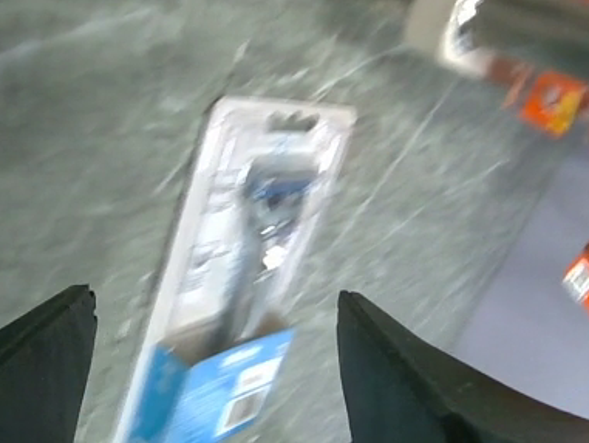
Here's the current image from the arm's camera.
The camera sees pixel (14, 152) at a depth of 17.4 centimeters.
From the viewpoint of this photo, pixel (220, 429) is 32.4 centimeters away.
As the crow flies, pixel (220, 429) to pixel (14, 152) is 20.5 centimeters.
